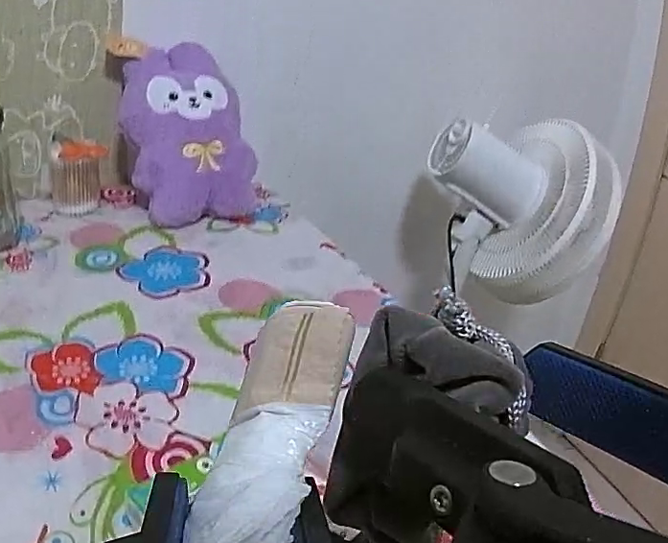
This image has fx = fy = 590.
Q: Does the camera see the spot at pixel (x=144, y=285) from a shorter distance than the spot at pixel (x=477, y=499)? True or false?
A: False.
Q: Guess how far the spot at pixel (x=354, y=219) is from the lens. Roughly is fine.
A: Approximately 93 centimeters.
Q: How far off is the spot at pixel (x=297, y=175) from whoever took this picture? Roughly is fine.
A: Approximately 84 centimeters.
Q: How far away from the viewer does the spot at pixel (x=467, y=533) sit? Roughly is fine.
A: Approximately 7 centimeters.
Q: please estimate depth for the spot at pixel (x=107, y=77)
Roughly is fine.
A: Approximately 64 centimeters.
Q: In this photo, does the spot at pixel (x=156, y=342) lie less than 70 centimeters from the point the shot was taken from? True or false?
A: True.
